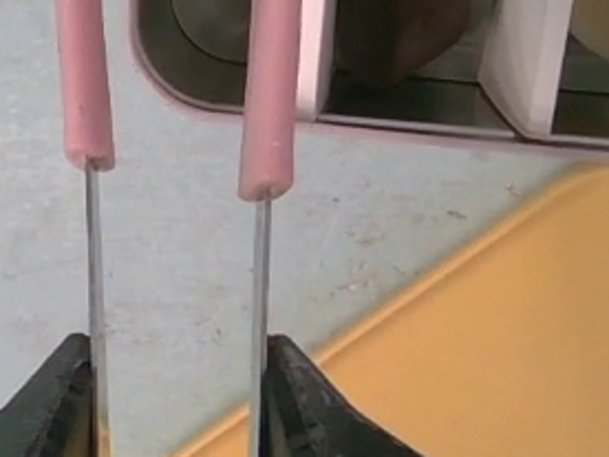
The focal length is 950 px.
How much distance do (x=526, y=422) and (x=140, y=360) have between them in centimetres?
12.6

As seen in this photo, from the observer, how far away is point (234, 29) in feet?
0.868

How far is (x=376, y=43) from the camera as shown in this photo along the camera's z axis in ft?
0.782

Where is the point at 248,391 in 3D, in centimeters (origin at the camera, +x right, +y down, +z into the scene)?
(-2.0, 5.4, 31.6)

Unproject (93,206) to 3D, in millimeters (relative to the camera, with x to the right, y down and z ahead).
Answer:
(-65, -7, 286)

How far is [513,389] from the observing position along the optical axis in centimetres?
30.6

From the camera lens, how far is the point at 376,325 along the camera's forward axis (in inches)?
11.77

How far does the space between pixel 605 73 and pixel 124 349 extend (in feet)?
0.554

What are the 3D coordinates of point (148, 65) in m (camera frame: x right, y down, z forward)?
(-0.037, -0.038, 0.218)

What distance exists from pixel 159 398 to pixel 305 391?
21.5 cm

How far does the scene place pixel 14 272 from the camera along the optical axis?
304 mm

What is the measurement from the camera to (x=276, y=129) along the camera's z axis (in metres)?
0.131

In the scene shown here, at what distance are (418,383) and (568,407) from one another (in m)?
0.046

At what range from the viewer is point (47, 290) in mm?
307

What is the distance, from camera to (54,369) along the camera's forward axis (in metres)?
0.121

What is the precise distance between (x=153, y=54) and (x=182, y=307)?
0.342 feet

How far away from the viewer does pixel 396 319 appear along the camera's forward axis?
29.8 cm
